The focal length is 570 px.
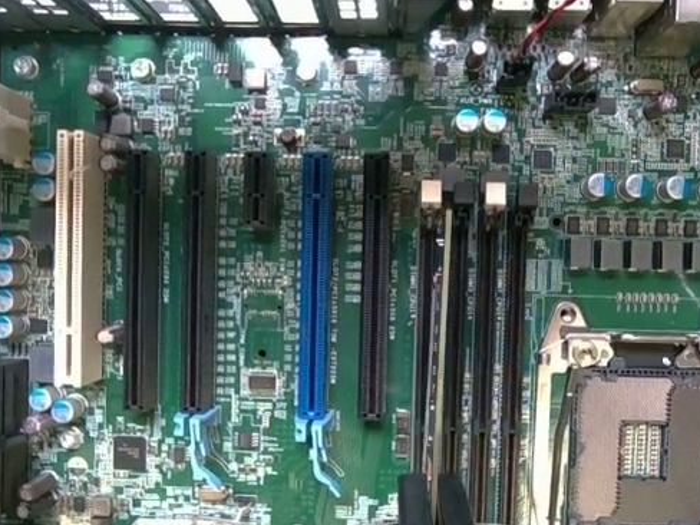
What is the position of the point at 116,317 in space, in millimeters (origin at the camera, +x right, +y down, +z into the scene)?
(-83, 20, 206)

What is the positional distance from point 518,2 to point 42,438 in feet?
0.734

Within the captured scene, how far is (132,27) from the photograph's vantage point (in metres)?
0.204

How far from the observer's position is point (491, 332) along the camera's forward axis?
0.638 feet

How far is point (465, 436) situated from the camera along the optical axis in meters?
0.195

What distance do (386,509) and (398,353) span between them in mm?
56

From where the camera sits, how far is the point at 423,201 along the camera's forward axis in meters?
0.179

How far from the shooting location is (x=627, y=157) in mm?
192

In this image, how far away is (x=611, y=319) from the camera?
0.192m

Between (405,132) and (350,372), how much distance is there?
0.285 ft

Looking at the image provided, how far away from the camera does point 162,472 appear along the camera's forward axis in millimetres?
205

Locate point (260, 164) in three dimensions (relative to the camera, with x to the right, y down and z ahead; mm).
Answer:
(-30, -33, 195)

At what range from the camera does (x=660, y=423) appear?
189 mm

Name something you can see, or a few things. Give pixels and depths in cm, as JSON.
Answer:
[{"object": "white end clips", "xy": [431, 194], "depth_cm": 18.0}, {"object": "processor socket", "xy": [641, 448], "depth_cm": 19.0}]

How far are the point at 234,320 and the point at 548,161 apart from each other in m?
0.124
